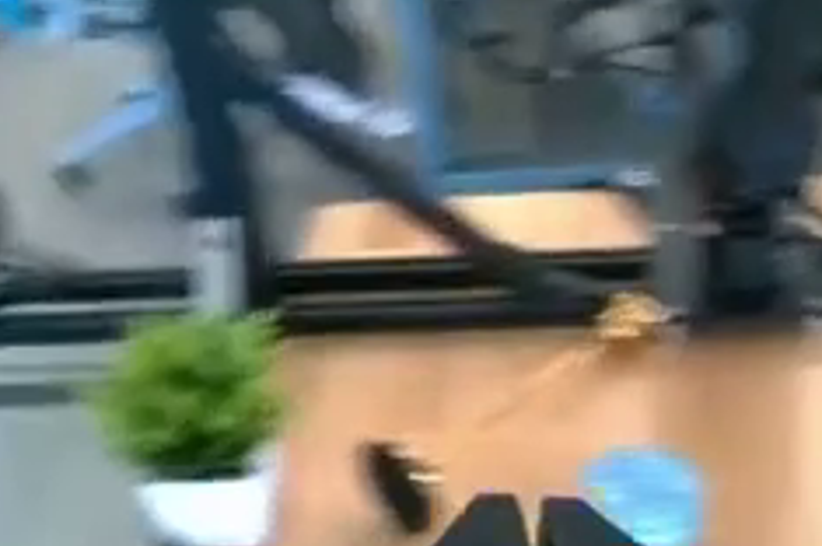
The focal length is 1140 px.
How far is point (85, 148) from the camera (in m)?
2.936
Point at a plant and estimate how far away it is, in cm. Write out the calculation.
Position in the image: (183, 400)
Edge pixels: (99, 397), (278, 397)
Span in the image = 278 - 99 = 179 px
Actual span ≈ 9.9 cm
Depth = focal length · actual span / span in the image = 1140 · 9.9 / 179 = 63.1 cm
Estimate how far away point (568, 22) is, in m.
2.829
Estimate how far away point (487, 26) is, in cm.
292.1
